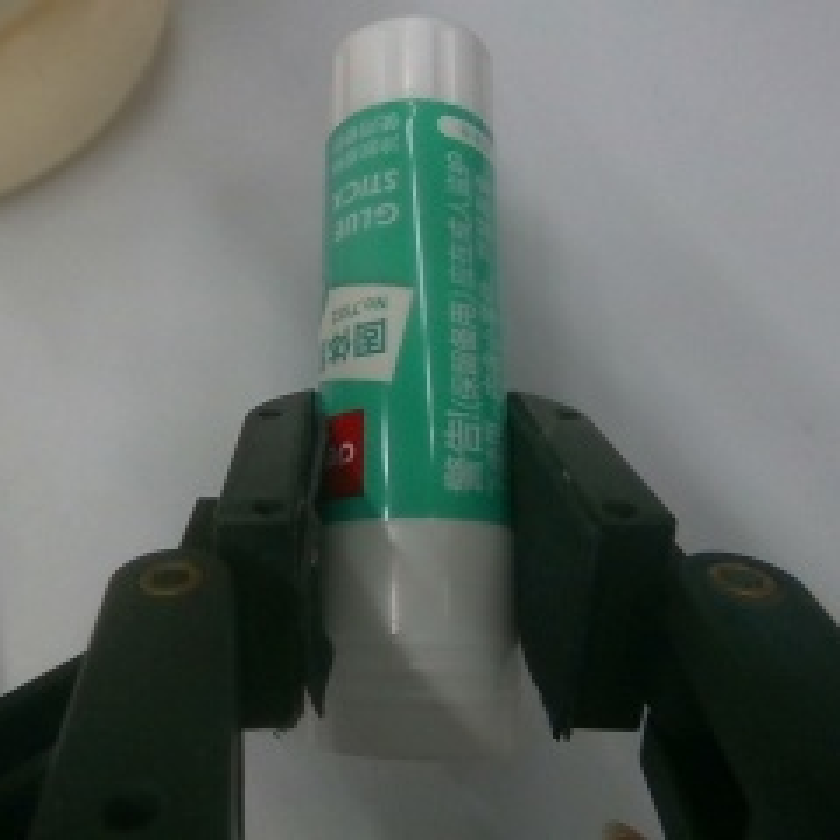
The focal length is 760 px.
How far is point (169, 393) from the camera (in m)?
0.137
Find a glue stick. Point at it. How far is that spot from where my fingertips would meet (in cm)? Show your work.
Where the fingertips would meet: at (395, 463), depth ≈ 11.2 cm
Glue stick: at (414, 540), depth ≈ 7.7 cm
Ahead = object depth - fingertip depth = 7.7 - 11.2 = -3.5 cm
Right of the fingertips ≈ -0.1 cm
Down from the fingertips ≈ 0.6 cm
Total distance = √(ahead² + right² + down²) = √((-3.5)² + (-0.1)² + 0.6²) = 3.6 cm
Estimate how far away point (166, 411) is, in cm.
13.6
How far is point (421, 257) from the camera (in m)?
0.080
